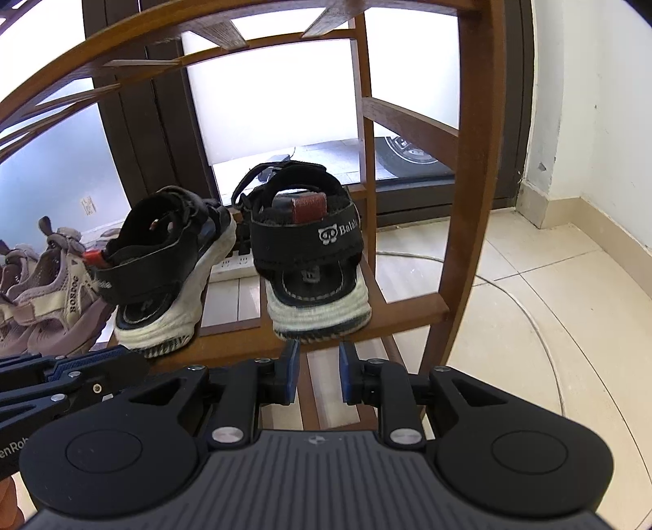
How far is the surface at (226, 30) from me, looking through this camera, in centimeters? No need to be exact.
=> ~15 centimeters
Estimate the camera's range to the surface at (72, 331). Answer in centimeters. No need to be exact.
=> ~18 centimeters
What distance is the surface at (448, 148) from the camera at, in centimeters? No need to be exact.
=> ~15 centimeters
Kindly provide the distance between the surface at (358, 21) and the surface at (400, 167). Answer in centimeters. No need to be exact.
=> ~51 centimeters
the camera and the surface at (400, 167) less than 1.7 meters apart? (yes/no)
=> Yes
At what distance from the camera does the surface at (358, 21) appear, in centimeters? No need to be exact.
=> ~24 centimeters
